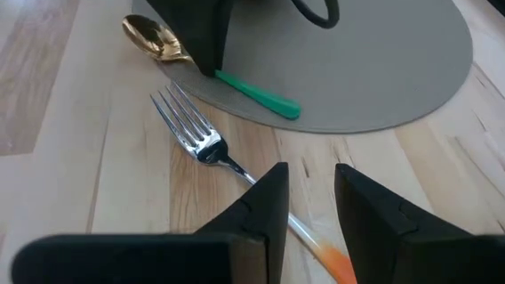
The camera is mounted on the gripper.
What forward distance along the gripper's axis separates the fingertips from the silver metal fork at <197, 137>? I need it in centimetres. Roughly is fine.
10

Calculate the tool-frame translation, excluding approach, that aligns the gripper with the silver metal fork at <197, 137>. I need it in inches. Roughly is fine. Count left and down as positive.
[3, 1]

